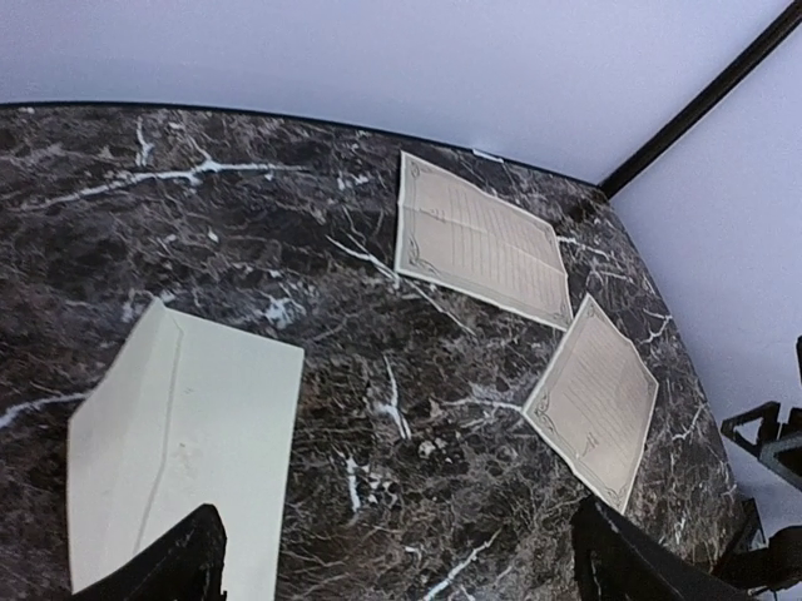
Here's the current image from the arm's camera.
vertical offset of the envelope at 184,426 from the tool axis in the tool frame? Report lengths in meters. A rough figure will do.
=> Down 0.09 meters.
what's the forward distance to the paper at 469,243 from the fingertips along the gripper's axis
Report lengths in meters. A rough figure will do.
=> Approx. 0.39 meters.
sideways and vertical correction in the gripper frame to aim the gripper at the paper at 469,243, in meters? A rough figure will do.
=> Right 0.08 meters, down 0.04 meters.
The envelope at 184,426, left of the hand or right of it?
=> Left.
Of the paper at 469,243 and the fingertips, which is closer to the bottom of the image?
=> The fingertips.
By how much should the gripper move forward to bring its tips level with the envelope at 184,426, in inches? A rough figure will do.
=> Approx. 5 inches.
